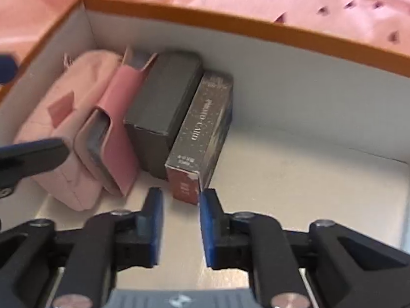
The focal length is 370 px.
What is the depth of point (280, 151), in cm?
29.9
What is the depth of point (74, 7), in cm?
27.0
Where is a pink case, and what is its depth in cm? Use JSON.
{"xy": [109, 142], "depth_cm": 24.5}
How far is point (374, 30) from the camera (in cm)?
31.4
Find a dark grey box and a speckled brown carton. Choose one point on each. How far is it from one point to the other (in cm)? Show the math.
Dark grey box: at (161, 102), depth ≈ 25.3 cm
Speckled brown carton: at (203, 132), depth ≈ 25.4 cm
Difference in the image plane ≈ 3.5 cm
Depth difference = 25.4 - 25.3 = 0.1 cm
Straight-line distance = √(difference in the image plane² + depth difference²) = √(3.5² + 0.1²) = 3.5 cm
